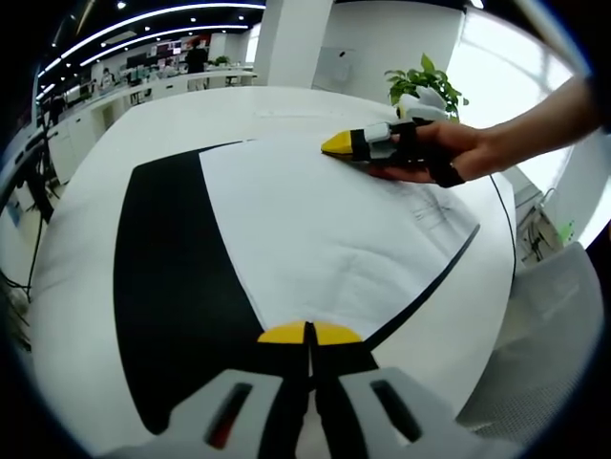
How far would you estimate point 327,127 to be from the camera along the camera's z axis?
41.5 cm

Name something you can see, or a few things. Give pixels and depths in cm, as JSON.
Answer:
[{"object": "blank page", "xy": [315, 230], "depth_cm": 17.9}]

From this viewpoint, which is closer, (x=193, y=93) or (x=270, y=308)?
(x=270, y=308)

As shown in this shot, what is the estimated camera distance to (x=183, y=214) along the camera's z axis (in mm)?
168

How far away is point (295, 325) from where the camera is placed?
100 millimetres

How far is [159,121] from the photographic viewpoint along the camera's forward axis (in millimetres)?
348

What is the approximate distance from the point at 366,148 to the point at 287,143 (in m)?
0.131

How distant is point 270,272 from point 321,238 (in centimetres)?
5.4

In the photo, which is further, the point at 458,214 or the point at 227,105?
the point at 227,105

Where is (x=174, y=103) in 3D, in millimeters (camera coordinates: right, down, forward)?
(-468, -440, 484)

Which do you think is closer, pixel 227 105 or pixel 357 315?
pixel 357 315

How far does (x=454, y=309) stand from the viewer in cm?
14.7

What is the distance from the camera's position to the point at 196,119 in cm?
36.1

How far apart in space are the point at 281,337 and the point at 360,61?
11.119 ft

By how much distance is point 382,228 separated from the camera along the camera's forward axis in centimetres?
19.4

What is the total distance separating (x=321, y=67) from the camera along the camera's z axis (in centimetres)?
267.1

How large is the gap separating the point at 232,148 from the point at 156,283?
0.220m

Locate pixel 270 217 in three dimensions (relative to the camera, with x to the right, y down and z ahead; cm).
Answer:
(-3.4, -1.1, 18.3)
